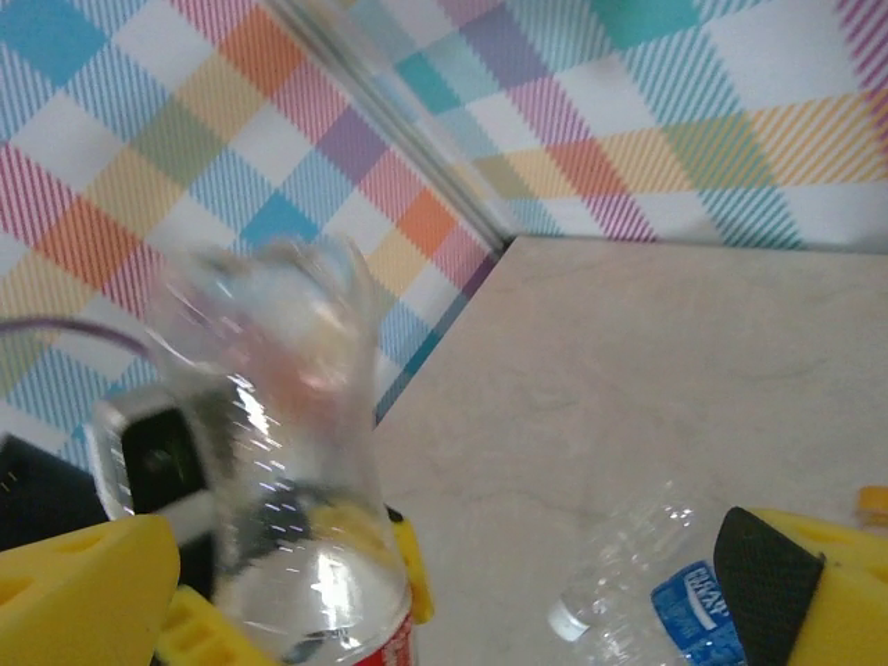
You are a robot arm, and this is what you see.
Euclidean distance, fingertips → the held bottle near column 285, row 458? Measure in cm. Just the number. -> 9.2
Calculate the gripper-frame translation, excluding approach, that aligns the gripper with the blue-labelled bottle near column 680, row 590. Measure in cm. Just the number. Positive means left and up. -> (-16.2, -24.3)
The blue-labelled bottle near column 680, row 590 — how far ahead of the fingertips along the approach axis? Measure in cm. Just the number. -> 18.4
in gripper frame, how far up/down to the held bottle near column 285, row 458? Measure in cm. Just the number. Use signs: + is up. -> -3.8
